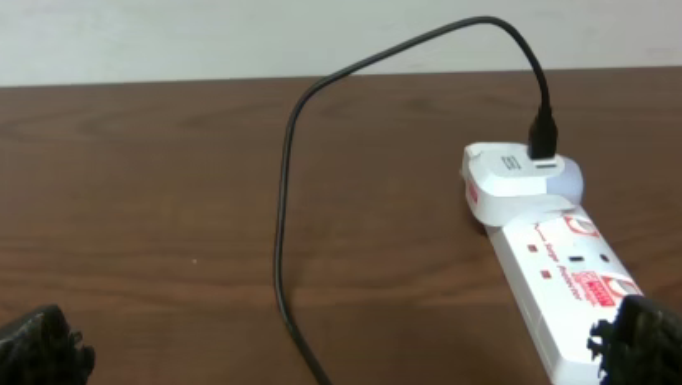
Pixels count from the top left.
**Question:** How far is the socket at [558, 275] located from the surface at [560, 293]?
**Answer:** About 1.5 centimeters

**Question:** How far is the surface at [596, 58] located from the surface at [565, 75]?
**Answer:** About 5.5 centimeters

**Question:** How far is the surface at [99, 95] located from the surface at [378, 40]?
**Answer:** About 31.5 centimeters

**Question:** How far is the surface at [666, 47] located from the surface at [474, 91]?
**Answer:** About 25.1 centimeters

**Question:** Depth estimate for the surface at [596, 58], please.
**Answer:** About 61.9 centimeters

